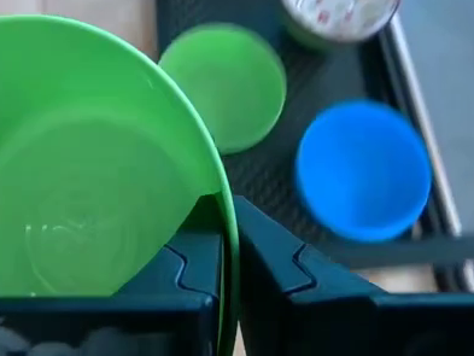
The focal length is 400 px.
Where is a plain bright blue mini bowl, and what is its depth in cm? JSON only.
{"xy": [362, 170], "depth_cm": 38.2}
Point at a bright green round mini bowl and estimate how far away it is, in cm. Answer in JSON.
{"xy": [22, 168], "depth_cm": 14.3}
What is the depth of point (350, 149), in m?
0.383
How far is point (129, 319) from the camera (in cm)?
3.5
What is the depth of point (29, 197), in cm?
14.3
